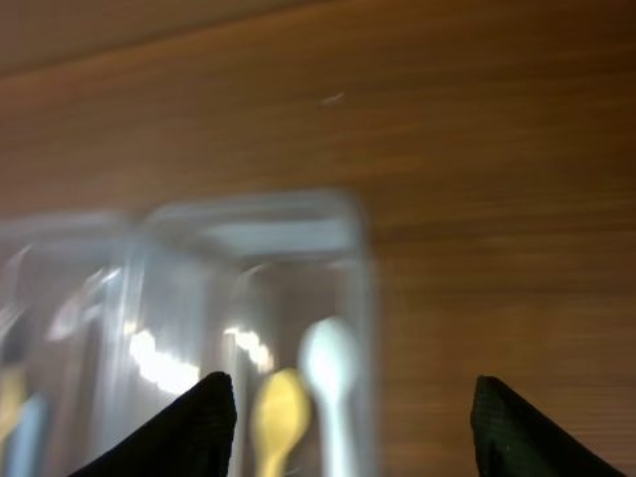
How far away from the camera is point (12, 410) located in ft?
1.213

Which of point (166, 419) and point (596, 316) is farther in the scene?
point (596, 316)

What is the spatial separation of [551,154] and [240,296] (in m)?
0.253

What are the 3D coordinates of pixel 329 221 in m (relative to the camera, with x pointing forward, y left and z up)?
(0.331, -0.010, 0.013)

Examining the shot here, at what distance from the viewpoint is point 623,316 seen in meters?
0.257

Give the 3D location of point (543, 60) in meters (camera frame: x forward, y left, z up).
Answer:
(0.315, -0.174, 0.137)

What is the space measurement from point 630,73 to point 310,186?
0.251 meters

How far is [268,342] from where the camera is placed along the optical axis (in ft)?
1.051

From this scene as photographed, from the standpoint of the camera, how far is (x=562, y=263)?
0.275 m

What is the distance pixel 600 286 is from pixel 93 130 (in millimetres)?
451

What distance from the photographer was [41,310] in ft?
1.277

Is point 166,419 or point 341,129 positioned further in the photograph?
point 341,129

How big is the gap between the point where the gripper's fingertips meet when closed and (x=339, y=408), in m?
0.207

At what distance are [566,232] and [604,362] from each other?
0.283 ft

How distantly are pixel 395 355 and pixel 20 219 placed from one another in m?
0.370

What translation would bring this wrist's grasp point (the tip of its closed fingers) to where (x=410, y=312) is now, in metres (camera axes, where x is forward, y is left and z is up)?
(0.202, -0.057, -0.017)

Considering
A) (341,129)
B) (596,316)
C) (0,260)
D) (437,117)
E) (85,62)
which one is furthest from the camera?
(85,62)

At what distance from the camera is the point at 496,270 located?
28.7 centimetres

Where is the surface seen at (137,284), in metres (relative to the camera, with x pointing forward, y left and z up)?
(0.367, 0.148, -0.038)

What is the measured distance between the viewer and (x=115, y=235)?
387 mm

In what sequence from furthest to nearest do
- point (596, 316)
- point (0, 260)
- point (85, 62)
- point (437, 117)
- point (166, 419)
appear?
point (85, 62) > point (0, 260) > point (437, 117) > point (596, 316) > point (166, 419)

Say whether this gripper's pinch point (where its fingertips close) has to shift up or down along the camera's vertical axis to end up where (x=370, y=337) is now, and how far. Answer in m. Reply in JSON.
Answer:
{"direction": "down", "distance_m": 0.035}

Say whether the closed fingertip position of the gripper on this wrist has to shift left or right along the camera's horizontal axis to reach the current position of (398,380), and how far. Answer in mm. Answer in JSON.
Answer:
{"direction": "right", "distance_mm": 47}

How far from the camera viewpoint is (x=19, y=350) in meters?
0.385

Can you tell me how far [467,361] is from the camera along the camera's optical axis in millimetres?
278

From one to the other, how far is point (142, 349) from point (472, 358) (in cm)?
25.1

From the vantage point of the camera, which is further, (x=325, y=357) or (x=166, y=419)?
(x=325, y=357)
